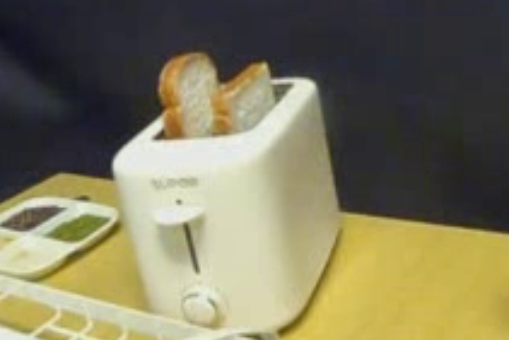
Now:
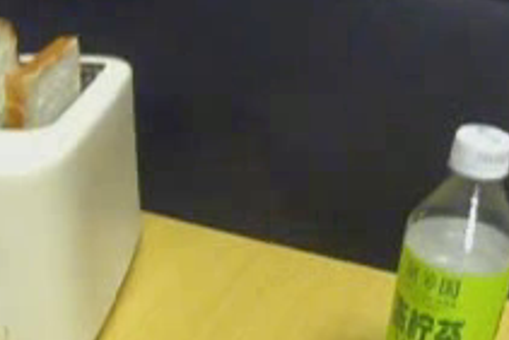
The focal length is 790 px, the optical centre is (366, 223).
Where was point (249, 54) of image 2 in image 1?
[421, 63]
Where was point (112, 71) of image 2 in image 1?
[299, 87]
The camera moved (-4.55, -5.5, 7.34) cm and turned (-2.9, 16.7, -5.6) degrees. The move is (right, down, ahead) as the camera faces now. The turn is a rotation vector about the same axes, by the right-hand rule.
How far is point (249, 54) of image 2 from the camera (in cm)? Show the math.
In image 1: (421, 63)
Lens distortion: too large to triangulate
Estimated depth ≈ 65.2 cm
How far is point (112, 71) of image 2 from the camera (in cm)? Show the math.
In image 1: (299, 87)
Lens distortion: too large to triangulate
Estimated depth ≈ 53.5 cm
